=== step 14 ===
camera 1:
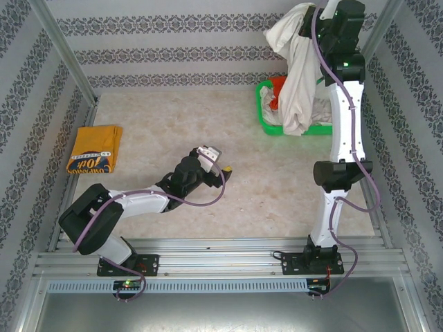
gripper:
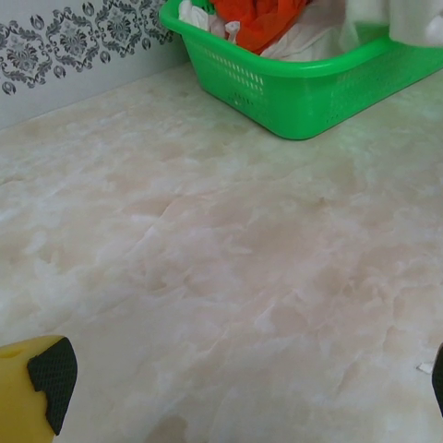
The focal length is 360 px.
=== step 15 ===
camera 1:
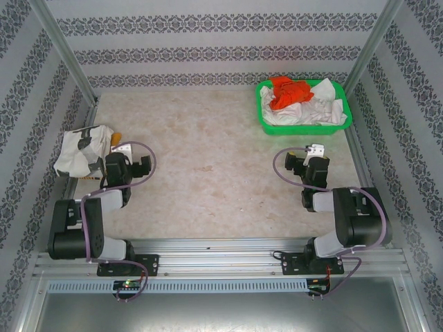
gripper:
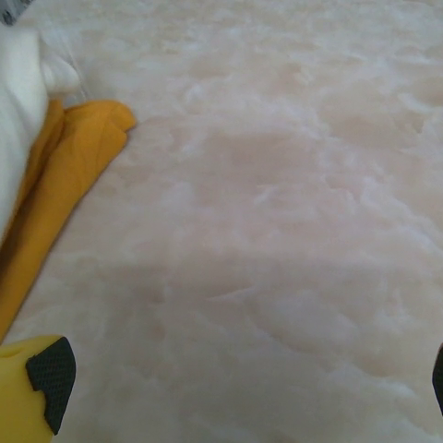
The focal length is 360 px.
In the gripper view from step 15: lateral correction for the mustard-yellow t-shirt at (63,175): left
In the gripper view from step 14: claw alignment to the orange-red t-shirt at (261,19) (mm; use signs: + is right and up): 8, 99
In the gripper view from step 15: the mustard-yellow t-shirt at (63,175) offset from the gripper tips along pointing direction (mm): 116
